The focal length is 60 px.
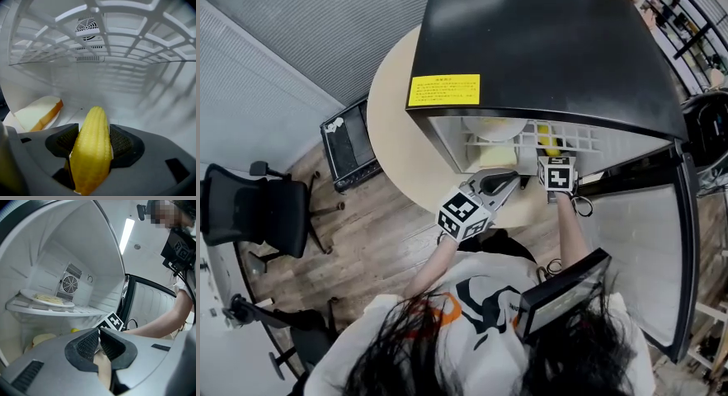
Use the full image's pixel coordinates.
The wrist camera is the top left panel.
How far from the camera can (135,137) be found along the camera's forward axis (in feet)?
0.16

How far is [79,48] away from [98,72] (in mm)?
96

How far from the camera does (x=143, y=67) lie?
113 mm

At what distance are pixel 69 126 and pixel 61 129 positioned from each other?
1.3 cm

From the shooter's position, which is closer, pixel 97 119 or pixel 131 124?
pixel 97 119

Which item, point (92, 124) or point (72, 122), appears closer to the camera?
point (92, 124)

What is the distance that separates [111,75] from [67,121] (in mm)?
163

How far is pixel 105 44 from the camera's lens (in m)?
0.12

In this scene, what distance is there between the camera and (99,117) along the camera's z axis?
0.11 meters

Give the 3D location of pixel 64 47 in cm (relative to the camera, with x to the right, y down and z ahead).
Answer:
(-10.9, -16.9, 13.7)

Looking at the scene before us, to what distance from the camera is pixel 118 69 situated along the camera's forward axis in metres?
0.14

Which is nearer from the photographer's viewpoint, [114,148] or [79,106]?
[114,148]

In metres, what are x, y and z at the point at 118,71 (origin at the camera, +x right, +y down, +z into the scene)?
(0.053, -0.068, 0.137)

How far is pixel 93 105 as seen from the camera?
0.620 feet

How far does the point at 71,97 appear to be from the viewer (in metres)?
0.20

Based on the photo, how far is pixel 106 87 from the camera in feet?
0.53

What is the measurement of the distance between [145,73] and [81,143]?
7.51 inches
